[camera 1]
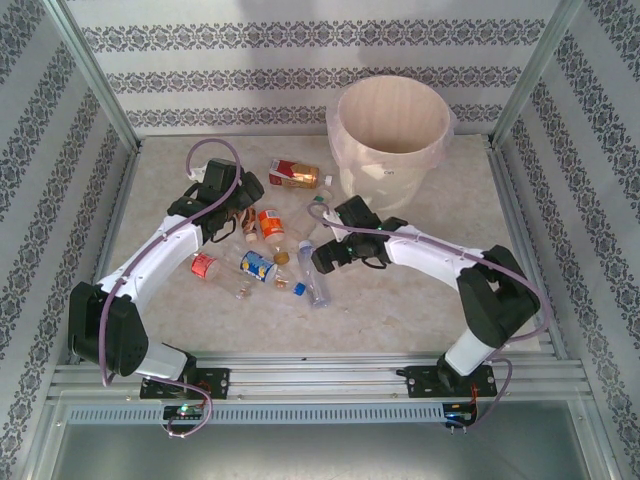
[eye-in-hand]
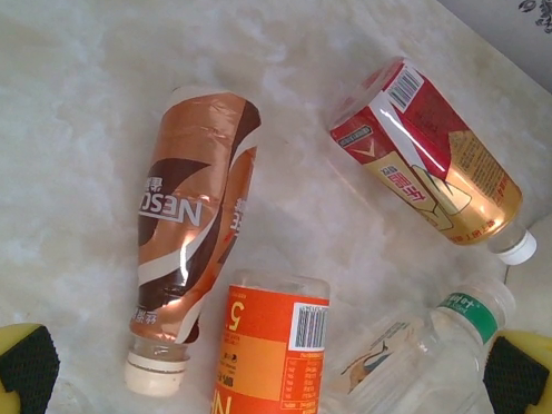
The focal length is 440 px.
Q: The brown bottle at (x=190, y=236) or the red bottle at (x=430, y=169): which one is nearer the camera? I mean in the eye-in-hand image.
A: Looking at the brown bottle at (x=190, y=236) and the red bottle at (x=430, y=169), the camera sits closer to the brown bottle.
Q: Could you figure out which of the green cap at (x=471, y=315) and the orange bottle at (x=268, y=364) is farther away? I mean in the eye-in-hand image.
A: When the green cap at (x=471, y=315) and the orange bottle at (x=268, y=364) are compared by camera distance, the farther is the green cap.
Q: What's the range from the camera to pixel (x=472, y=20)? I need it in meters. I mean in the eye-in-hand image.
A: From where the picture was taken, pixel (x=472, y=20) is about 0.44m away.
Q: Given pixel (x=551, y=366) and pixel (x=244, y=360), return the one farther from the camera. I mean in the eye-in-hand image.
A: Checking pixel (x=551, y=366) against pixel (x=244, y=360), the farther from the camera turns out to be pixel (x=244, y=360).
